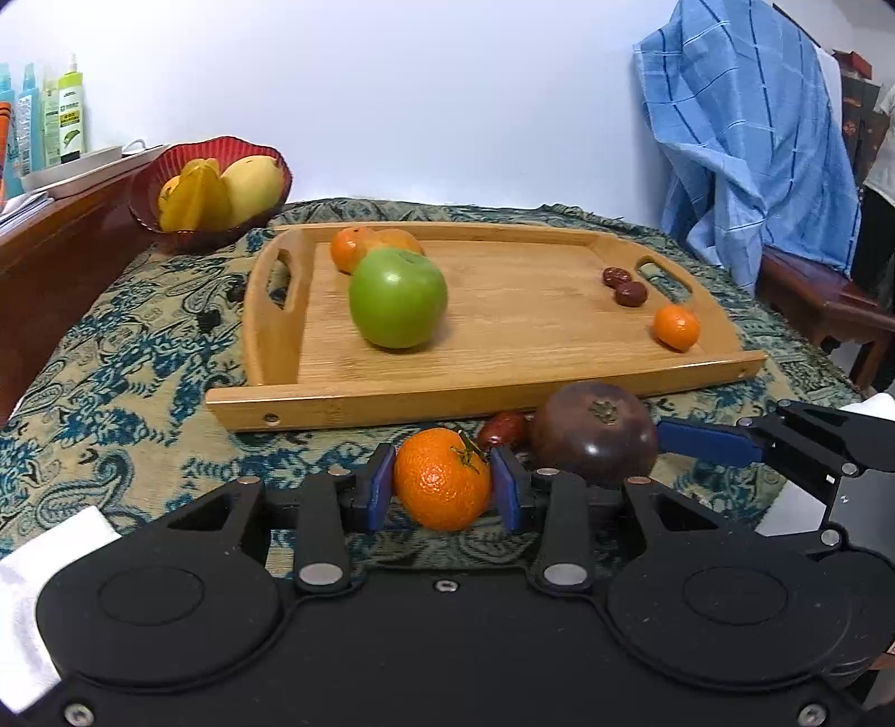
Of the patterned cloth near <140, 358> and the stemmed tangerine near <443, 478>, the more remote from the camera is the patterned cloth.
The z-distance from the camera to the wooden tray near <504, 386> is 8.4in.
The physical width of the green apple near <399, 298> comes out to 2.3in.
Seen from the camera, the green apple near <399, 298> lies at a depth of 9.0in.
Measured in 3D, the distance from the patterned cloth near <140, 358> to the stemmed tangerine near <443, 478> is 9.8in.
